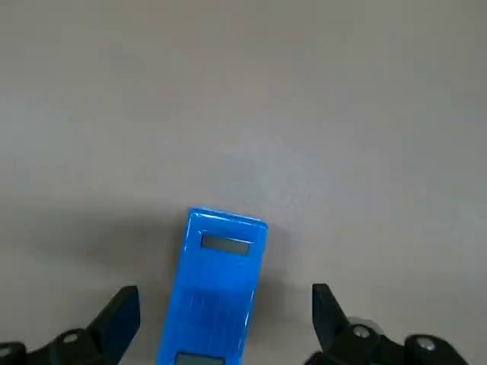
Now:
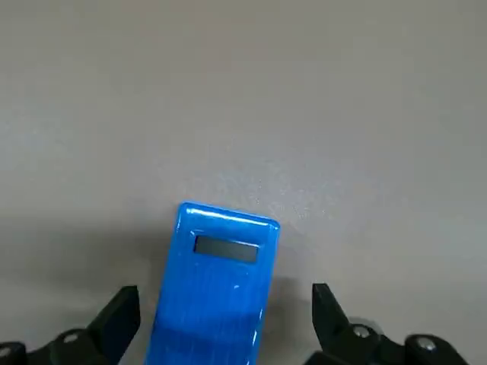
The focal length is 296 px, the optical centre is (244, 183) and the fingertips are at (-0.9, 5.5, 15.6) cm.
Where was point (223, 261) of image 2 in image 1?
[222, 254]
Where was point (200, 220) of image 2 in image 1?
[206, 222]
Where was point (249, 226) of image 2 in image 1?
[244, 227]
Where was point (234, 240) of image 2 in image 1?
[232, 238]
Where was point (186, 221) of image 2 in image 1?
[195, 223]
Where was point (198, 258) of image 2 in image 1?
[204, 252]
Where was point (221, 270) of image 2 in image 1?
[222, 261]
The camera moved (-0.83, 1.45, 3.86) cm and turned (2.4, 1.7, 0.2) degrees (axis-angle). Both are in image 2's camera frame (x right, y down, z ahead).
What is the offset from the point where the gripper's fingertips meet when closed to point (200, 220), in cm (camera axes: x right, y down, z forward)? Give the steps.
Same point in image 1: (206, 222)
Lens distortion: small
Corrected for the turn = (206, 222) rotated by (-2.4, -1.7, -0.2) degrees = (197, 235)
Shift in y = 235 − 220 = 15 px
Pixels from centre = 235 − 183 = 52 px
Depth = (focal length × move down − pixels from centre × move ahead) / shift = (296 × 1.45 − 52 × 3.86) / 15 = (429.2 − 200.72) / 15 = 228.48 / 15 = 15.2 cm
Right of the camera = (x − centre x) × depth / focal length = (200 − 244) × 15.2 / 296 = -2.3 cm
Down from the camera = (y − centre y) × depth / focal length = (220 − 183) × 15.2 / 296 = 1.9 cm
Offset = (right, down, depth) − fingertips = (-2.3, 1.9, 15.2) − (-0.9, 5.5, 15.6) = (-1.4, -3.6, -0.4) cm
Between the fingers? no
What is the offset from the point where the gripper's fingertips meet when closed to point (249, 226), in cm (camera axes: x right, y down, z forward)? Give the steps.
Same point in image 1: (244, 227)
Lens distortion: small
Corrected for the turn = (244, 227) rotated by (-2.4, -1.7, -0.2) degrees = (235, 240)
Shift in x = 235 − 249 = -14 px
Pixels from centre = 235 − 244 = -9 px
Depth = (focal length × move right − pixels from centre × move ahead) / shift = (296 × (-0.83) − (-9) × 3.86) / (-14) = (-245.68 − (-34.74)) / (-14) = -210.94 / (-14) = 15.1 cm
Right of the camera = (x − centre x) × depth / focal length = (249 − 244) × 15.1 / 296 = 0.3 cm
Down from the camera = (y − centre y) × depth / focal length = (226 − 183) × 15.1 / 296 = 2.2 cm
Offset = (right, down, depth) − fingertips = (0.3, 2.2, 15.1) − (-0.9, 5.5, 15.6) = (1.2, -3.3, -0.5) cm
Between the fingers? no
